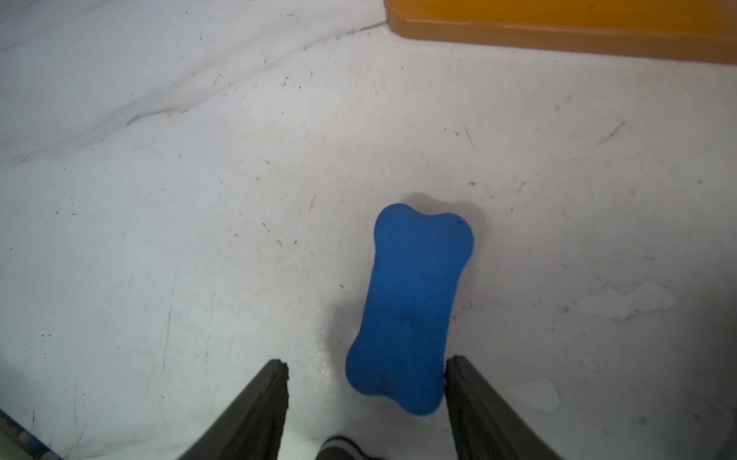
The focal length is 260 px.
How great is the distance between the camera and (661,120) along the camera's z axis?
10.6 centimetres

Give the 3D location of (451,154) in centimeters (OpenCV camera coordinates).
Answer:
(4.2, -3.2, 12.4)

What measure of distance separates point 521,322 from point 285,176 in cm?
13.1

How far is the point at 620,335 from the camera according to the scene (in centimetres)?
10.0

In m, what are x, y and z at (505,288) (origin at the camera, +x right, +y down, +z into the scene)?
(0.061, 0.025, 0.112)

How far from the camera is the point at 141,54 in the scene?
7.09 inches

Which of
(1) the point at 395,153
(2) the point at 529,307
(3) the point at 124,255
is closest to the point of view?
(2) the point at 529,307

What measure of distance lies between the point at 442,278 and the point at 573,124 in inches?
3.40

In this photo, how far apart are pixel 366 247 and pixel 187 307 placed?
0.11 meters

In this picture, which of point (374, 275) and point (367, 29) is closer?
point (374, 275)

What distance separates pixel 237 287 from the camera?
13.9cm

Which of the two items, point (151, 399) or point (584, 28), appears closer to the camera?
point (584, 28)

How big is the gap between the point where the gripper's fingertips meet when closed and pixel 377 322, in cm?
1.9

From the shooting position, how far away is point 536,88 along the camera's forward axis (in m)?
0.12

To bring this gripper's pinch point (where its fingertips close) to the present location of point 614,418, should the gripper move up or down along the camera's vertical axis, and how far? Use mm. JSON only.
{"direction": "down", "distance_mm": 17}

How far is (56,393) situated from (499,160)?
27.9 centimetres

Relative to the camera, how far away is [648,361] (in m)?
0.10

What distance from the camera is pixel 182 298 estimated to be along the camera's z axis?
14.6 centimetres

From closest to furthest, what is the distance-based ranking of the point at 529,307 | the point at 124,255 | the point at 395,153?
the point at 529,307
the point at 395,153
the point at 124,255

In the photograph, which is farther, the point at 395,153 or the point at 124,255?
the point at 124,255

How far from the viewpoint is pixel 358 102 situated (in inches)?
5.42

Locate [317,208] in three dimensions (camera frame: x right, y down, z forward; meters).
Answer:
(-0.024, -0.008, 0.135)

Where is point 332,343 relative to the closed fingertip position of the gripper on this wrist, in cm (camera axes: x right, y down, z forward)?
(-1.6, 0.3, 3.0)

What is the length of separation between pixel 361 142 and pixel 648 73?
127 millimetres

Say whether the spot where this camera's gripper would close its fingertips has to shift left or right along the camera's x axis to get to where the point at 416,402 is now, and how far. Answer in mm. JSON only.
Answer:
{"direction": "right", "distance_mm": 20}

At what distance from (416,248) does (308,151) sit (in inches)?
3.01

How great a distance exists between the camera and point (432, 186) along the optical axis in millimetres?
124
